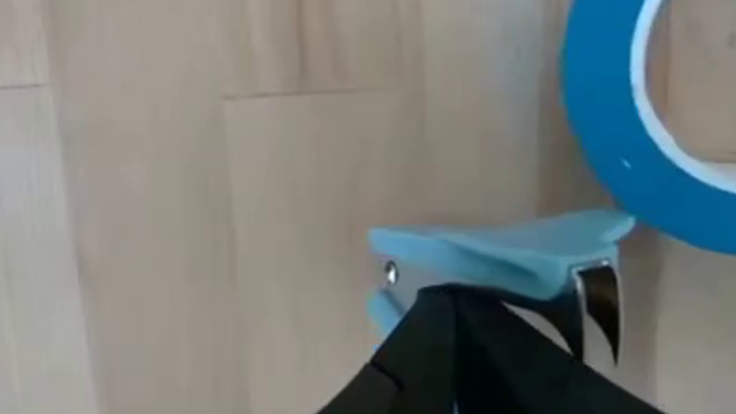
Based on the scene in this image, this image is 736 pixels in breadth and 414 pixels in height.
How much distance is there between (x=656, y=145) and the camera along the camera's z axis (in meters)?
0.09

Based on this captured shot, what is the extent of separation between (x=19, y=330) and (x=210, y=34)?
0.334 ft

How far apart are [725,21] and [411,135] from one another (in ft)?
0.20

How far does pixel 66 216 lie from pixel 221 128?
0.05 m

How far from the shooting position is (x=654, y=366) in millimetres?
122

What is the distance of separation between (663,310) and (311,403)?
83 millimetres

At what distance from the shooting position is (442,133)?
12.6cm

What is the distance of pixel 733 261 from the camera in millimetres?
114

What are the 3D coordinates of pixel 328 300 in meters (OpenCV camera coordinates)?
(-0.009, 0.022, 0.141)

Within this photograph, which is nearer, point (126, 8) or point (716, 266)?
point (716, 266)

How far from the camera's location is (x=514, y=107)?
120 millimetres

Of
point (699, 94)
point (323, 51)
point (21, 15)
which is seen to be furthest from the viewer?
point (21, 15)

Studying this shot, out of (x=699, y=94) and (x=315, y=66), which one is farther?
(x=315, y=66)

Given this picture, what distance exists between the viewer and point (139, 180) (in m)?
0.15

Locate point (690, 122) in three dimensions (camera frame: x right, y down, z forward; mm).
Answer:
(60, -16, 111)

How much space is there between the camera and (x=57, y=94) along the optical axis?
0.501 ft

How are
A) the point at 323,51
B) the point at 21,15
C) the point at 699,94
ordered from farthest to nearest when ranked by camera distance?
1. the point at 21,15
2. the point at 323,51
3. the point at 699,94

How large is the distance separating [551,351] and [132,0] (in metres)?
0.12

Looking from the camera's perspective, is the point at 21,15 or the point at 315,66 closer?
the point at 315,66

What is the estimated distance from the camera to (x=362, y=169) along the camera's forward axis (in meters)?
0.13

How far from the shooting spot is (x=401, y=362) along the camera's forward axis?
7.4cm

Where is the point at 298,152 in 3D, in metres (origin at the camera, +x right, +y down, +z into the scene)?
(-0.015, -0.012, 0.136)
